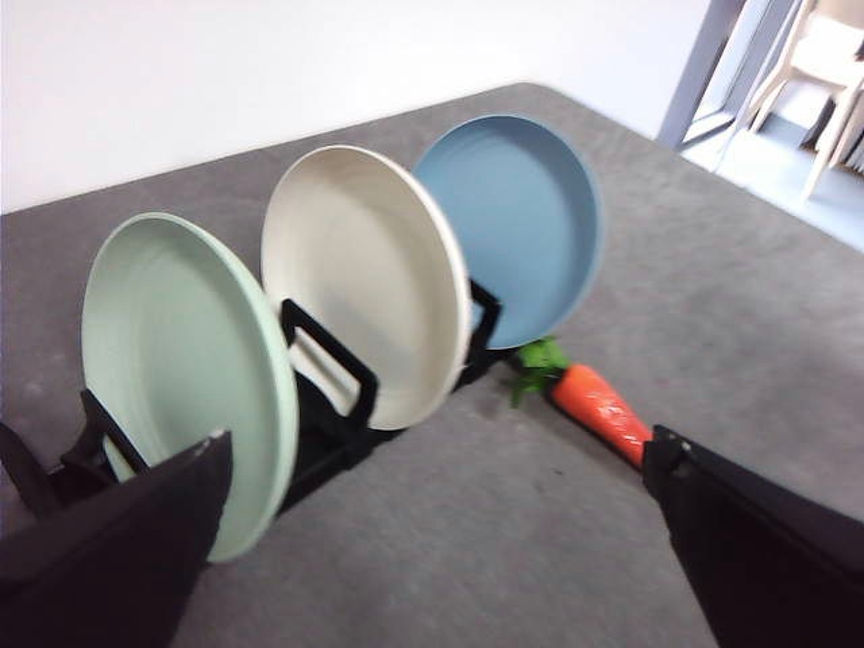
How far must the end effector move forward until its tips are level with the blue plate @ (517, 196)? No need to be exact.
About 43 cm along the axis.

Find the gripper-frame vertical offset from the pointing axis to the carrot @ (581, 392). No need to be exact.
It's 16 cm down.

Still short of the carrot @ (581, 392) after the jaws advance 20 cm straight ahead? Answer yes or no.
Yes.

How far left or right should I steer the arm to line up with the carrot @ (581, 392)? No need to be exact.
Looks like 12 cm to the right.

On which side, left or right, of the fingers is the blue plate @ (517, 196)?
Right for the blue plate @ (517, 196).

